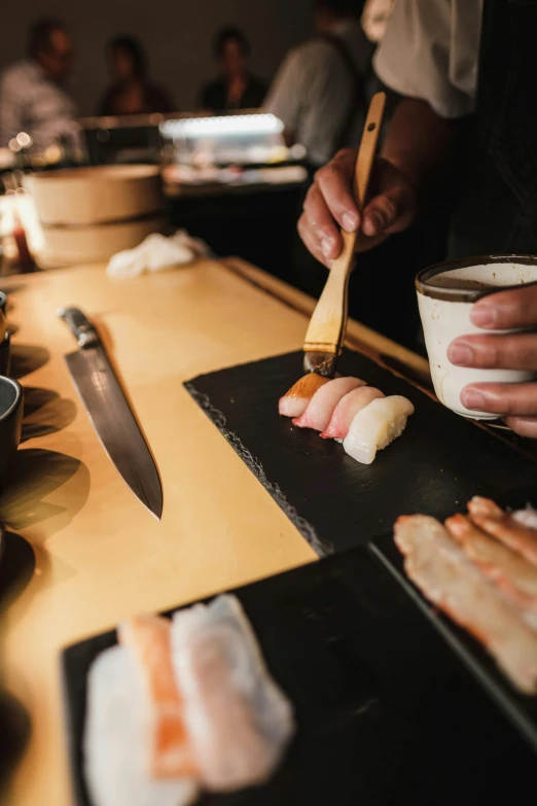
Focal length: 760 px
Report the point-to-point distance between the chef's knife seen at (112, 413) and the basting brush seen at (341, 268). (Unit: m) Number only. 0.222
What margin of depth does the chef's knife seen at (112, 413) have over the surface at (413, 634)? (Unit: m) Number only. 0.173
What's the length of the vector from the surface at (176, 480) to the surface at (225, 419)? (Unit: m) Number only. 0.081
